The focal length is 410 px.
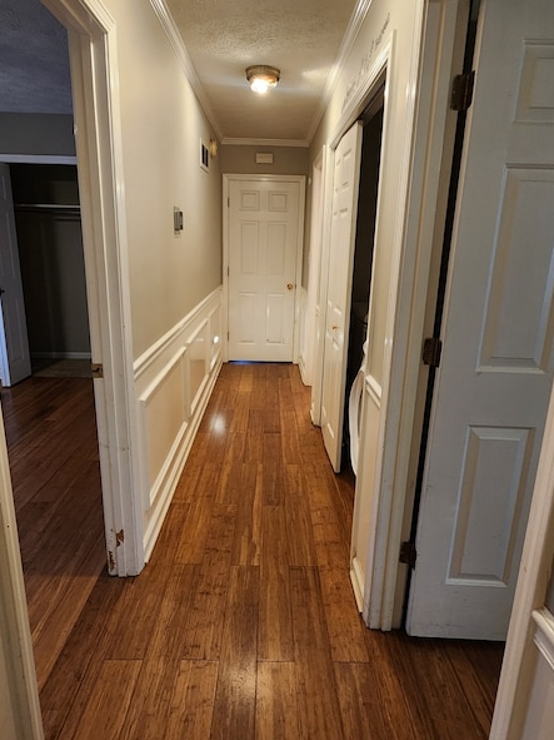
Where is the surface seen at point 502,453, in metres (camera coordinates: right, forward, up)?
(0.74, 1.38, -0.27)

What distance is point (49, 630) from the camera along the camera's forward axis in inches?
62.3

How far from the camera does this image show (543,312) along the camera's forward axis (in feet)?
4.08

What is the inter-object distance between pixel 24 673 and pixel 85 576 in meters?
0.95

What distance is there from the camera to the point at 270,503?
7.76 feet

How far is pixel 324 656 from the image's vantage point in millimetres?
1516

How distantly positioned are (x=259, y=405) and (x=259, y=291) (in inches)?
64.4

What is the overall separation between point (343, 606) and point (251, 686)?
48cm

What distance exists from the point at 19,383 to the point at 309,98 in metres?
3.88

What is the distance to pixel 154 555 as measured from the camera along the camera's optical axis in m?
1.96

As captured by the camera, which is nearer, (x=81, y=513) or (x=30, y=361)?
(x=81, y=513)

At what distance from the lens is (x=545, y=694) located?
69 cm

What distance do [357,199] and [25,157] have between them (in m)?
3.32

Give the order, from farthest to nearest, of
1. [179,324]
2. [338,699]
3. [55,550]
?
1. [179,324]
2. [55,550]
3. [338,699]

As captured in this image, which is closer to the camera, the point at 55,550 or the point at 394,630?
the point at 394,630

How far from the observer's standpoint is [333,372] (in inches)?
107

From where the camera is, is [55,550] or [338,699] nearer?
[338,699]

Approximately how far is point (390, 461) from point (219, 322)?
11.4ft

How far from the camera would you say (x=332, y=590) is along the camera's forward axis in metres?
1.80

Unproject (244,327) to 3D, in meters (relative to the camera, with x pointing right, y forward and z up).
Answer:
(-0.40, 4.97, 0.54)

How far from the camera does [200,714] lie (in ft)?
4.33

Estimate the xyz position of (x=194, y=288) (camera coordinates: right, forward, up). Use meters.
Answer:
(-0.63, 3.07, 0.63)

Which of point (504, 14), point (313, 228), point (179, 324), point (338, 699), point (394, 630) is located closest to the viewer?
point (504, 14)
